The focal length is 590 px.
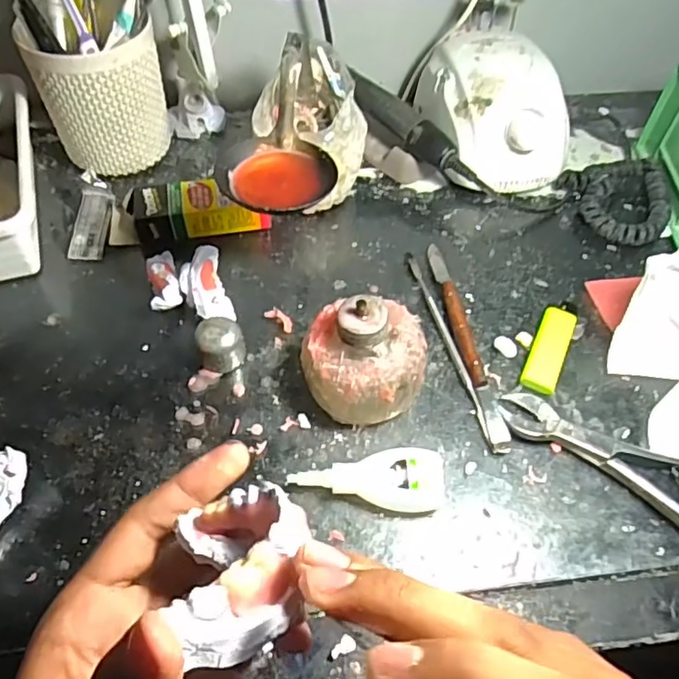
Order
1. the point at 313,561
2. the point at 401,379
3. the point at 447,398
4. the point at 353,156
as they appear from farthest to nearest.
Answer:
1. the point at 353,156
2. the point at 447,398
3. the point at 401,379
4. the point at 313,561

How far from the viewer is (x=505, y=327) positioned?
1.372 ft

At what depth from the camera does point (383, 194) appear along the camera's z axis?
1.639 ft

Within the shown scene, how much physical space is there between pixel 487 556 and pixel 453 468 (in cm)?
5.4

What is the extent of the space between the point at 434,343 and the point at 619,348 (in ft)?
0.396

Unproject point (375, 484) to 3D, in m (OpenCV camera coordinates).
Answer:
(0.021, 0.082, 0.334)

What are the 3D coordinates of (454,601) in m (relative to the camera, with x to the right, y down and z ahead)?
(0.031, 0.071, 0.161)

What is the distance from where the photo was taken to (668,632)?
0.309 meters

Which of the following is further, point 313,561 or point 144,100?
point 144,100

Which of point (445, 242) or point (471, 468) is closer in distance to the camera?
point (471, 468)

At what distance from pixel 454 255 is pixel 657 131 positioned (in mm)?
225

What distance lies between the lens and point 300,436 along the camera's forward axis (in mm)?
367

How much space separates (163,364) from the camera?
395mm

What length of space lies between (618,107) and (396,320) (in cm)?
40.9

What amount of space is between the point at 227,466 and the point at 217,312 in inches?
7.12

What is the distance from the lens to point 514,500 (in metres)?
0.346

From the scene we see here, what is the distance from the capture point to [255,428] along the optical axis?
1.208ft

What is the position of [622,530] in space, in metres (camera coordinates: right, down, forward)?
(0.162, 0.109, 0.337)

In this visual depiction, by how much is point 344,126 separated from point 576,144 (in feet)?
0.805

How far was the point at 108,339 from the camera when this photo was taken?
1.330 ft

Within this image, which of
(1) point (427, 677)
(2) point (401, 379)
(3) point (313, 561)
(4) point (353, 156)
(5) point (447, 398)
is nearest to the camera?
(1) point (427, 677)

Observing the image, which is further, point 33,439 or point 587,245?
point 587,245

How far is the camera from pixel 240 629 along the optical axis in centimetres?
17.7
